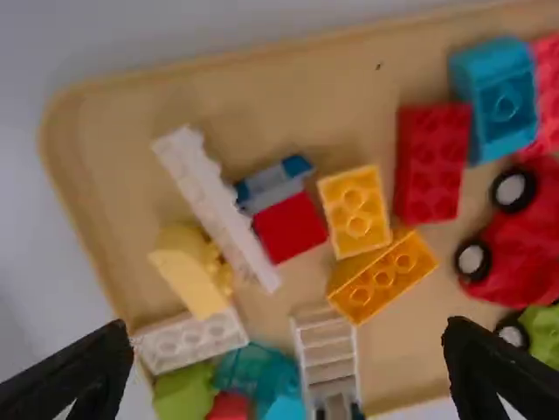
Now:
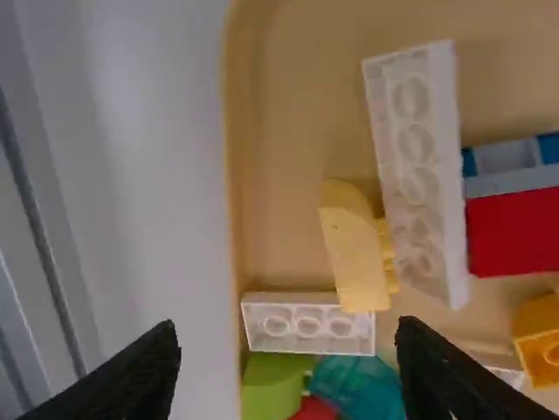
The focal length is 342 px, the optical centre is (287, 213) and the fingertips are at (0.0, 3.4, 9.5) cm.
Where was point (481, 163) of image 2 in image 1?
[254, 187]
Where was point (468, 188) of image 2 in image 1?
[249, 208]
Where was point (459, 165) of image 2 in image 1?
[233, 197]
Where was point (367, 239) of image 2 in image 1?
[190, 263]
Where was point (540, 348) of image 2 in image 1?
[347, 296]
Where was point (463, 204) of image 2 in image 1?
[249, 219]
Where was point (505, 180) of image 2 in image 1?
[270, 195]
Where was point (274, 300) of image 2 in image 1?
[160, 328]
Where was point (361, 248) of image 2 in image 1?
[187, 271]
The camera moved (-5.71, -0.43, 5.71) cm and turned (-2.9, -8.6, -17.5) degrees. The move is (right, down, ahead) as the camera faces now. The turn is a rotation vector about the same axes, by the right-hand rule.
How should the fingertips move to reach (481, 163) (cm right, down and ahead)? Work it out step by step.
In image 1: (254, 187)
Lens distortion: small
With the camera's turn undone = (254, 187) rotated by (2.9, 8.6, 17.5) degrees = (317, 169)
Shift in x = 317 − 481 = -164 px
Pixels from centre = 317 − 287 = 30 px
Depth = (focal length × move right − pixels from centre × move ahead) ÷ shift = (342 × (-5.71) − 30 × 5.71) ÷ (-164) = (-1952.82 − 171.3) ÷ (-164) = -2124.12 ÷ (-164) = 13.0 cm
Right of the camera = (x − centre x) × depth ÷ focal length = (481 − 287) × 13.0 ÷ 342 = 7.4 cm
Down from the camera = (y − centre y) × depth ÷ focal length = (163 − 213) × 13.0 ÷ 342 = -1.9 cm
From the fingertips = (right, down, depth) − fingertips = (7.4, -1.9, 13.0) − (0.0, 3.4, 9.5) = (7.4, -5.3, 3.5) cm
Would closing now pinch that exact spot? no
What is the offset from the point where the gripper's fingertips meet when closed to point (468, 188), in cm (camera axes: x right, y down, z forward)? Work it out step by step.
In image 1: (249, 208)
Lens distortion: small
With the camera's turn undone = (249, 208) rotated by (2.9, 8.6, 17.5) degrees = (306, 188)
Shift in x = 306 − 468 = -162 px
Pixels from centre = 306 − 287 = 19 px
Depth = (focal length × move right − pixels from centre × move ahead) ÷ shift = (342 × (-5.71) − 19 × 5.71) ÷ (-162) = (-1952.82 − 108.49) ÷ (-162) = -2061.31 ÷ (-162) = 12.7 cm
Right of the camera = (x − centre x) × depth ÷ focal length = (468 − 287) × 12.7 ÷ 342 = 6.7 cm
Down from the camera = (y − centre y) × depth ÷ focal length = (188 − 213) × 12.7 ÷ 342 = -0.9 cm
From the fingertips = (right, down, depth) − fingertips = (6.7, -0.9, 12.7) − (0.0, 3.4, 9.5) = (6.7, -4.3, 3.2) cm
Would closing now pinch that exact spot? no
